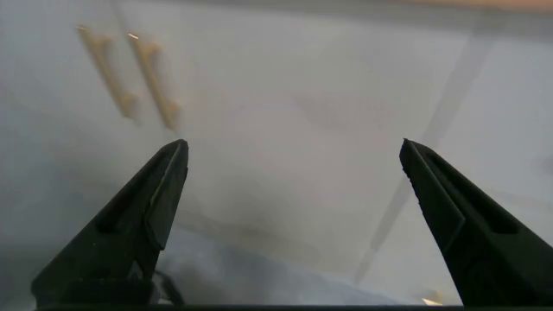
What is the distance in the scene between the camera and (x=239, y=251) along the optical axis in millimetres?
878

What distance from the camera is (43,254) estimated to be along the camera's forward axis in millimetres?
898

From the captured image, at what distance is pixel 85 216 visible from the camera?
3.295 feet

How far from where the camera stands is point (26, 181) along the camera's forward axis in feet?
2.582

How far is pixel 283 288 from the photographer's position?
80.6 cm

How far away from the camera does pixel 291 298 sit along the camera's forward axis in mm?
792

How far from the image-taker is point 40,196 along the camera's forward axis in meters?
0.835

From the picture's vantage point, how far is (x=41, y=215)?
33.93 inches

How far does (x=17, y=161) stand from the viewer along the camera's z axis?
75.0cm
